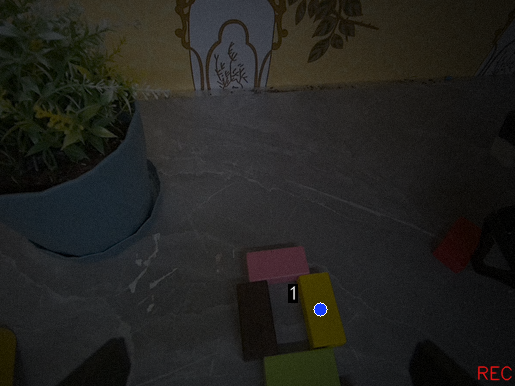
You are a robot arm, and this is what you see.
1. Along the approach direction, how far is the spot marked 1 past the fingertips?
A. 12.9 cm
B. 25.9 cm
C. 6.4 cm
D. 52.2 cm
A
